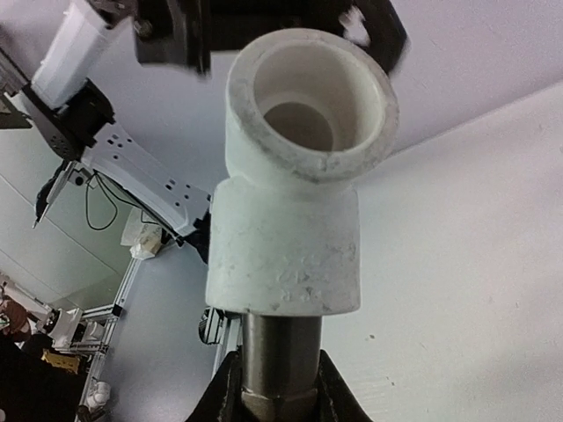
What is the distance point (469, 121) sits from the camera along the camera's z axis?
1.509ft

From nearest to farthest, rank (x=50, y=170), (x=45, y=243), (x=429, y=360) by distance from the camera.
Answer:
(x=429, y=360) → (x=50, y=170) → (x=45, y=243)

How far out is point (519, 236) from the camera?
0.290m

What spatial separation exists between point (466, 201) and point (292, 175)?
1.363 feet

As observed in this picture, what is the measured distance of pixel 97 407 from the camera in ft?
1.588

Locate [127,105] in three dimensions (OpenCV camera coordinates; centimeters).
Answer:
(-30.1, -21.5, 54.2)

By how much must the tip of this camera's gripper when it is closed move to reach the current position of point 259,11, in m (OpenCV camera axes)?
(-0.010, -0.149, 0.033)

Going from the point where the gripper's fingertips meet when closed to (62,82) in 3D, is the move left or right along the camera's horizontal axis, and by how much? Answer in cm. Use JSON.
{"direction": "left", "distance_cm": 24.4}

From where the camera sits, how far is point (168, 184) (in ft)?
1.354

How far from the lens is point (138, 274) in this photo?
0.813 m

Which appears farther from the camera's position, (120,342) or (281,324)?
(120,342)

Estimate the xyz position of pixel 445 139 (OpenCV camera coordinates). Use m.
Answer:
(0.303, -0.128, 0.472)

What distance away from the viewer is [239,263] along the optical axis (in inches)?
2.56

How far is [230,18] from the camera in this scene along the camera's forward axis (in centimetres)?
12.5

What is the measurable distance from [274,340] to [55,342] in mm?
1064

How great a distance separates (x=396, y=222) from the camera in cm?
42.9

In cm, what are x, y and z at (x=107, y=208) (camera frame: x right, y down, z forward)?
(-80.5, -1.3, 130.8)

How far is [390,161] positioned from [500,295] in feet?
1.059

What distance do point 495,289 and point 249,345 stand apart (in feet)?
1.098

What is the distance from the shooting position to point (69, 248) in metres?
1.573

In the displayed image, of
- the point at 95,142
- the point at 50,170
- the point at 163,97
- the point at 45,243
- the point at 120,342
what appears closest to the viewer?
the point at 95,142

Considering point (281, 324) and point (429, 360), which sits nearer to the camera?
point (281, 324)

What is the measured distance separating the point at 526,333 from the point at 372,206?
1.018ft

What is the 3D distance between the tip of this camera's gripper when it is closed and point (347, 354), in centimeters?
29.0

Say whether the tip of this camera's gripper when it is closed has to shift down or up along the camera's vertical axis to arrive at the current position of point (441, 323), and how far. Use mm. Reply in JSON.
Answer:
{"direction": "down", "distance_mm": 76}

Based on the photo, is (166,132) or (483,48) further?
(166,132)
